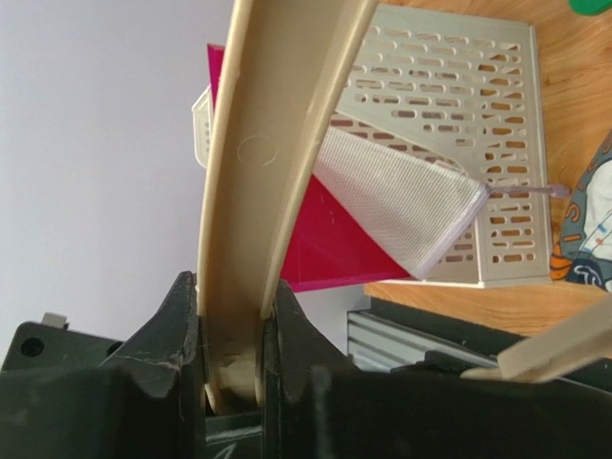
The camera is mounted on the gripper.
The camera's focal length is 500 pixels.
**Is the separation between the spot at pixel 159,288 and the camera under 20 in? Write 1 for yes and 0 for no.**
0

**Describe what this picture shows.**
A black gripper holds a long beige plastic piece in front of a slotted beige basket containing a flat red item and a white mesh item, on a wooden surface beside a plain pale wall.

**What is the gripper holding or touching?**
A long beige plastic piece

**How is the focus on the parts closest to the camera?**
Somewhat blurry

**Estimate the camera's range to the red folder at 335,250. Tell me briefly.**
About 21.3 in from the camera.

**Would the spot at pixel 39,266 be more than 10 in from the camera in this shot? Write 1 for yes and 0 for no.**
1

